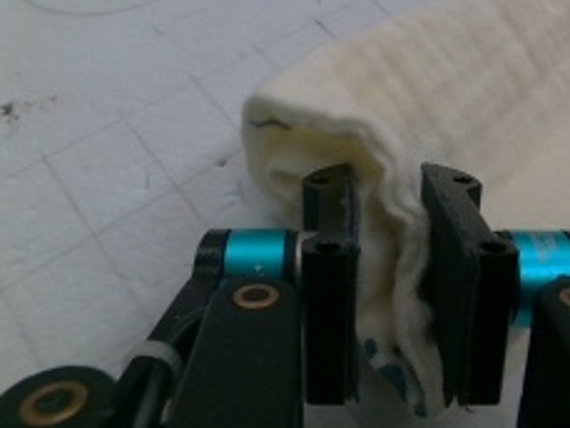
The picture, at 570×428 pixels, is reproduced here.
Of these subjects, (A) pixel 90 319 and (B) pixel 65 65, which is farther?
(B) pixel 65 65

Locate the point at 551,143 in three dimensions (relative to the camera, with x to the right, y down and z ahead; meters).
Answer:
(0.060, -0.016, 0.115)

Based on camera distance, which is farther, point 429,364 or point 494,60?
point 494,60

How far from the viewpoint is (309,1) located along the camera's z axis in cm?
15.2

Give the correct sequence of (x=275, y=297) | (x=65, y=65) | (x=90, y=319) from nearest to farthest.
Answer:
(x=275, y=297)
(x=90, y=319)
(x=65, y=65)

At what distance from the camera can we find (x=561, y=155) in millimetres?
113

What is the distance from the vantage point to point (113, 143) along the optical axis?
126 mm

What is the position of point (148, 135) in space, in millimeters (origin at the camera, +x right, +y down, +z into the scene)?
(-31, -18, 127)

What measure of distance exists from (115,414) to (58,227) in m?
0.066

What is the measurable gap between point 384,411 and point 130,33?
0.367ft

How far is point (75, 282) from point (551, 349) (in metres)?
0.086

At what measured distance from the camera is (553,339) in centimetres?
6.3

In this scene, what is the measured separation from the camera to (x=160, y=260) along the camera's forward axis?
112 mm

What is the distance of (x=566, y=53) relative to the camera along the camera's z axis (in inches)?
5.16

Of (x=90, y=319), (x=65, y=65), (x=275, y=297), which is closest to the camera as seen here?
(x=275, y=297)

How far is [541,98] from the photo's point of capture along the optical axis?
0.402ft

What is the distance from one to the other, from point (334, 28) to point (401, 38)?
36mm

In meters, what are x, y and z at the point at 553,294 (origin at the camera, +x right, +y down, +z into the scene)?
(0.035, 0.011, 0.068)

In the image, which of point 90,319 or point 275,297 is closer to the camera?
point 275,297

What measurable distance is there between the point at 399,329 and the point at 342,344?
14 mm

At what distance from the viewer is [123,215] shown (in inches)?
4.60

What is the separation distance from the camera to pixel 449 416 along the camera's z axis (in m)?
0.093

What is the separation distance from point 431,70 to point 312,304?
0.066m
